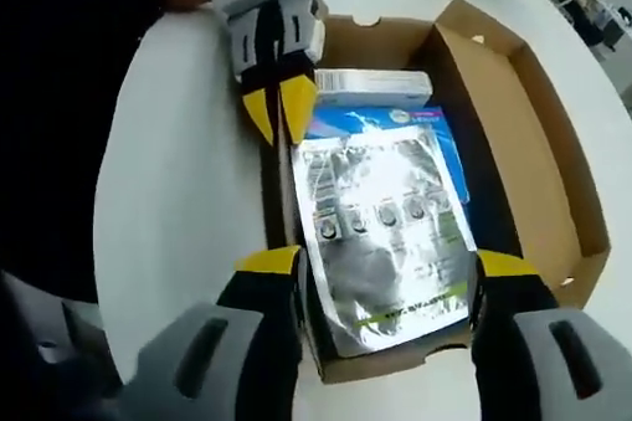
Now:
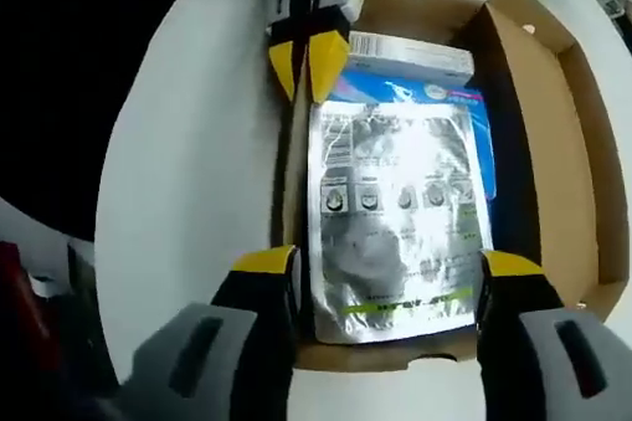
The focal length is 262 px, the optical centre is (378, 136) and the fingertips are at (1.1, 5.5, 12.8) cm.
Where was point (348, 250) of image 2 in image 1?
[349, 271]
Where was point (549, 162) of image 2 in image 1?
[513, 160]
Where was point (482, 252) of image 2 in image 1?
[475, 255]
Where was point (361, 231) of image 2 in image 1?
[357, 252]
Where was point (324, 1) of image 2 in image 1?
[288, 47]
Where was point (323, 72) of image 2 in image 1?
[297, 115]
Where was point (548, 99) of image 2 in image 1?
[504, 103]
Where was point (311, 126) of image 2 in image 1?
[293, 165]
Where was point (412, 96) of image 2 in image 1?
[379, 123]
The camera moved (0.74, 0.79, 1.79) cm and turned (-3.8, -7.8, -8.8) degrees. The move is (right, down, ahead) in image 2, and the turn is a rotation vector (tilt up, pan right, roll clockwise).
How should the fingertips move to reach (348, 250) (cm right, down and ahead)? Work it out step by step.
Same point in image 1: (349, 271)
Lens distortion: too large to triangulate
Depth ≈ 14.2 cm
Right of the camera ≈ -1.8 cm
Down from the camera ≈ 6.7 cm
From the fingertips = (right, down, depth) - fingertips = (-1.8, 6.7, 14.2) - (1.1, 5.5, 12.8) = (-2.9, 1.2, 1.4) cm
Would the fingertips close on that exact spot? maybe
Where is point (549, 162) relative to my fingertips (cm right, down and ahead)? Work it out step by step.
Same point in image 1: (513, 160)
Lens distortion: too large to triangulate
Depth ≈ 17.0 cm
Right of the camera ≈ 13.1 cm
Down from the camera ≈ 2.0 cm
From the fingertips = (right, down, depth) - fingertips = (13.1, 2.0, 17.0) - (1.1, 5.5, 12.8) = (12.0, -3.5, 4.2) cm
Would the fingertips close on that exact spot? no
